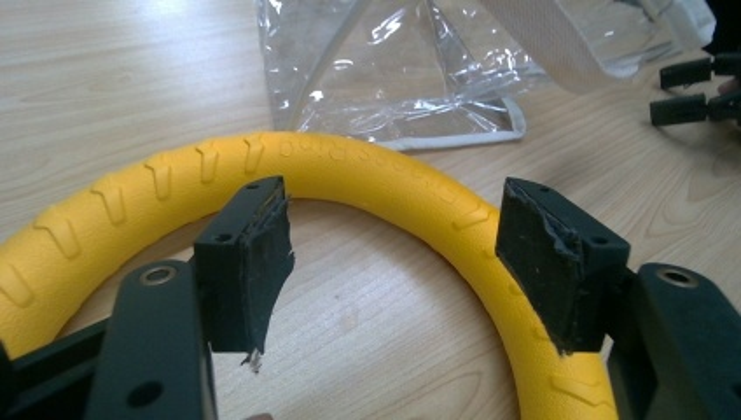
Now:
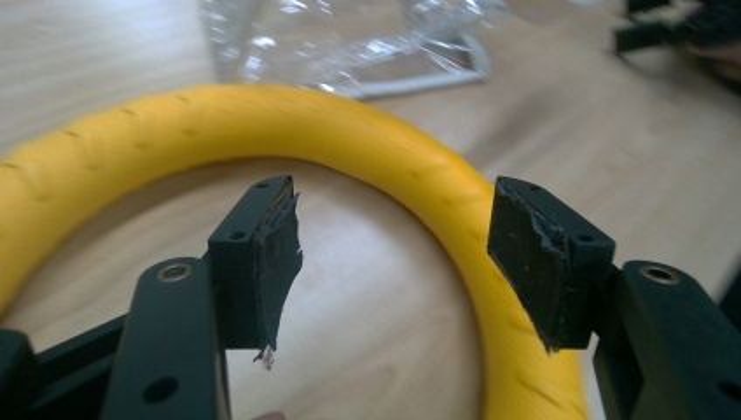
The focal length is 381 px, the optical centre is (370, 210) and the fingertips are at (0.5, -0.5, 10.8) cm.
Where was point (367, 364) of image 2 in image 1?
[400, 414]
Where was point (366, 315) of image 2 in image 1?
[398, 361]
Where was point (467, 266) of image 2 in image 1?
[497, 309]
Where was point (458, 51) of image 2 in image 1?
[497, 112]
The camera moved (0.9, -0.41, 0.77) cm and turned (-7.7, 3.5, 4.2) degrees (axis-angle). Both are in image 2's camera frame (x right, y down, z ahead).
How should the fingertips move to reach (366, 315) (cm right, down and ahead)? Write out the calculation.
In image 1: (398, 361)
Lens distortion: small
With the camera's turn undone = (398, 361) rotated by (7.7, -3.5, -4.2) degrees = (383, 303)
Disparity in x = 383 − 366 = 17 px
Pixels from centre = 383 − 370 = 13 px
Depth = (focal length × move right − pixels from centre × move ahead) / disparity = (381 × 0.9 − 13 × 0.77) / 17 = (342.9 − 10.01) / 17 = 332.89 / 17 = 19.6 cm
Right of the camera = (x − centre x) × depth / focal length = (366 − 370) × 19.6 / 381 = -0.2 cm
Down from the camera = (y − centre y) × depth / focal length = (315 − 210) × 19.6 / 381 = 5.4 cm
Offset = (right, down, depth) − fingertips = (-0.2, 5.4, 19.6) − (0.5, -0.5, 10.8) = (-0.7, 5.9, 8.8) cm
Would the fingertips close on that exact spot? no
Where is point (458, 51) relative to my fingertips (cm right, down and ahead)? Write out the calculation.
In image 1: (497, 112)
Lens distortion: small
With the camera's turn undone = (497, 112) rotated by (7.7, -3.5, -4.2) degrees = (467, 49)
Disparity in x = 467 − 458 = 9 px, too small to triangulate
Estimated depth ≈ 31.1 cm
Right of the camera = (x − centre x) × depth / focal length = (458 − 370) × 31.1 / 381 = 7.2 cm
Down from the camera = (y − centre y) × depth / focal length = (51 − 210) × 31.1 / 381 = -13.0 cm
Offset = (right, down, depth) − fingertips = (7.2, -13.0, 31.1) − (0.5, -0.5, 10.8) = (6.7, -12.5, 20.3) cm
Would the fingertips close on that exact spot? no
